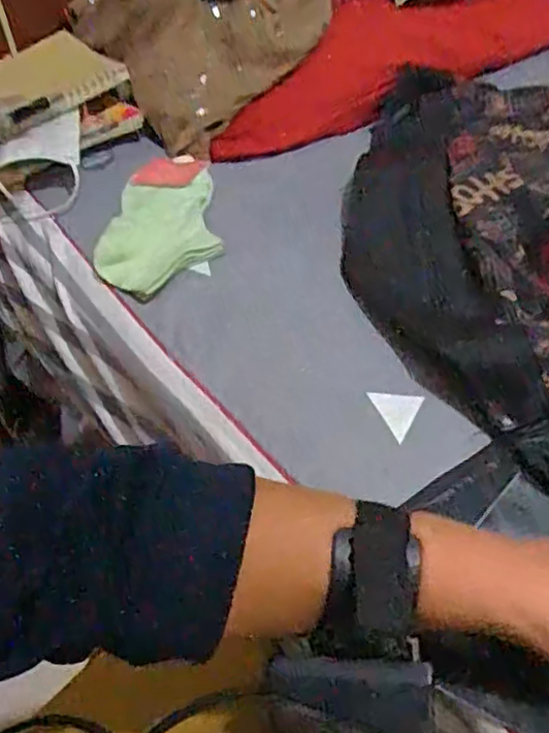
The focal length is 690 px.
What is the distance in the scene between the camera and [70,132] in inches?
24.82

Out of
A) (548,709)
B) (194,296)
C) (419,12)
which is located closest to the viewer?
(548,709)

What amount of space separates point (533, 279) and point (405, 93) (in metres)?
0.29

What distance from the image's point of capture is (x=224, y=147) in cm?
68.9

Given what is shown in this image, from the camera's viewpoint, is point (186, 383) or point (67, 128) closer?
point (186, 383)

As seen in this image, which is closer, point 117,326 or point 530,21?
point 117,326

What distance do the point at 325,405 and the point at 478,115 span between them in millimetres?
370

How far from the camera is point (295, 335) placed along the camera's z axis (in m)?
0.54

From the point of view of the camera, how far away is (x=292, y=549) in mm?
306

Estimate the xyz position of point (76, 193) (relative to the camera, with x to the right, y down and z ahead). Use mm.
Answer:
(-178, -155, 627)

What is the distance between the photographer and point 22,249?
597 mm

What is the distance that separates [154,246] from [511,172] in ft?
0.95

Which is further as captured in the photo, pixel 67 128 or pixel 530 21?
pixel 530 21

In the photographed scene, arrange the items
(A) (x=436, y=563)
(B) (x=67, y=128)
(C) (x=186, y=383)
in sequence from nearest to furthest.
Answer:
(A) (x=436, y=563)
(C) (x=186, y=383)
(B) (x=67, y=128)

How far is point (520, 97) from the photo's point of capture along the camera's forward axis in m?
0.71

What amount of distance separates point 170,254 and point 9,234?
0.16m

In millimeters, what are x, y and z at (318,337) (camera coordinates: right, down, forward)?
(34, -23, 545)

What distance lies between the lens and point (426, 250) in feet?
1.79

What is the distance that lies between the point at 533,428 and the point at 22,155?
0.47m

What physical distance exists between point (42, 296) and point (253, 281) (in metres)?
0.19

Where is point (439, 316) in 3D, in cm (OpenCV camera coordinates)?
(12.3, -3.7, 52.7)

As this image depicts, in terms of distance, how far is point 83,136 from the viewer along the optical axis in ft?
2.10

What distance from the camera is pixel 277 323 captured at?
0.55 meters
